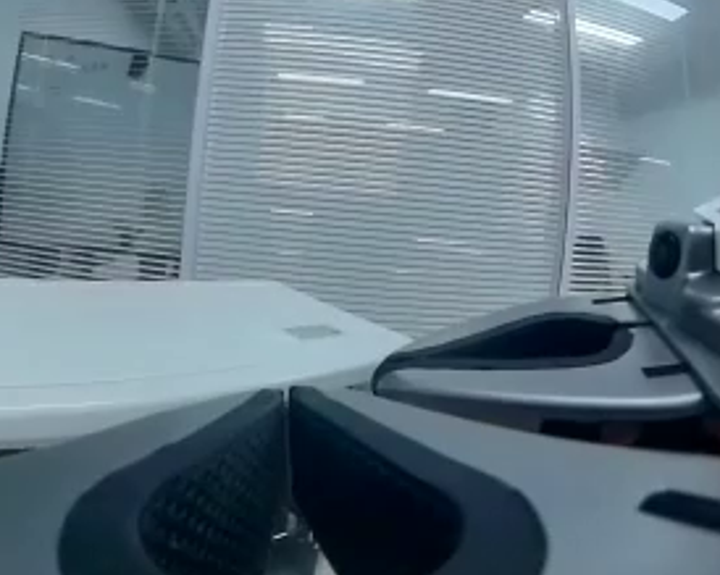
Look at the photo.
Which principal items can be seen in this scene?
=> Gripper fingers, a white surface, window blinds, glass panels
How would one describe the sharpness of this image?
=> The image is rather soft and lacks fine detail.
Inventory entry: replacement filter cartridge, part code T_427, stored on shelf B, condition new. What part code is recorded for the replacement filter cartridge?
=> The recorded part code is T_427.
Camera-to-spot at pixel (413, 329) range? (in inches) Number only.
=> 44.6
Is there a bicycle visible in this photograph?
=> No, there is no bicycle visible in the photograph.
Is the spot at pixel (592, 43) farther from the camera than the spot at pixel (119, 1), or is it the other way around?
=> spot at pixel (592, 43)
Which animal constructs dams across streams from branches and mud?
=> The beaver
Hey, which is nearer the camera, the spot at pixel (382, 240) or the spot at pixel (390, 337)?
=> spot at pixel (390, 337)
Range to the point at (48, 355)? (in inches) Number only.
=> 7.7
